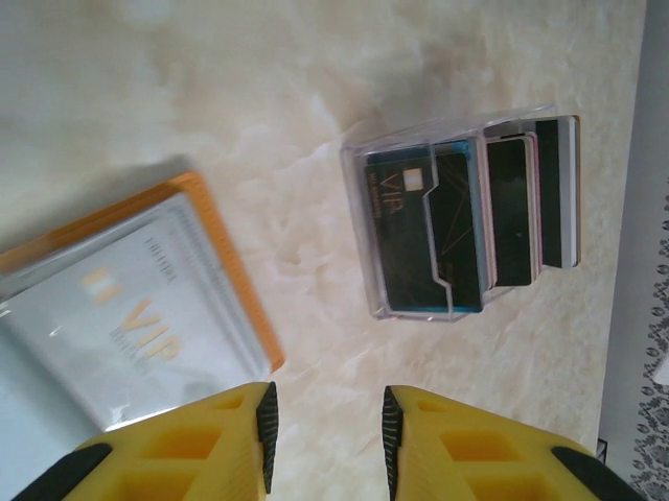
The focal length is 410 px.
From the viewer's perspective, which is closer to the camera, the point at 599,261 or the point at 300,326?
the point at 300,326

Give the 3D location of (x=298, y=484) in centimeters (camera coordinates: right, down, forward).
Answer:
(-1.7, 13.2, 23.4)

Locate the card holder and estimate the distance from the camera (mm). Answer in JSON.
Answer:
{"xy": [225, 277], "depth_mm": 174}

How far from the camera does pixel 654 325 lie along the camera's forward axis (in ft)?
1.843

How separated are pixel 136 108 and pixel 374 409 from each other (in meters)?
0.220

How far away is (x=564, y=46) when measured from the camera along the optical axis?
14.76 inches

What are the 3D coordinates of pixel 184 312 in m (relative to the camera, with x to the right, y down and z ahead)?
(-0.055, 0.023, 0.158)

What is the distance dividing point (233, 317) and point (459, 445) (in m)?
0.122

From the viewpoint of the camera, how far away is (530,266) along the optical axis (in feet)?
0.766

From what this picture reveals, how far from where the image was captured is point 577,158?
0.712ft

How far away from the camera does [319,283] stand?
22.5 centimetres

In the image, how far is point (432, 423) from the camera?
71mm

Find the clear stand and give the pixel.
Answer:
(460, 223)

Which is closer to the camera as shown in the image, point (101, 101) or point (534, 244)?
point (101, 101)

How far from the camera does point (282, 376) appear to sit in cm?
21.7

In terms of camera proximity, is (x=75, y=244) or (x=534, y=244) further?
(x=534, y=244)

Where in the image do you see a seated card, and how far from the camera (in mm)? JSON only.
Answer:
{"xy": [115, 333], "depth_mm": 145}

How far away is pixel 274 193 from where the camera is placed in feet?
0.654

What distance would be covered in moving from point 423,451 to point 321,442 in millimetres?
196

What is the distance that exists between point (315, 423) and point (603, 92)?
46.8 cm
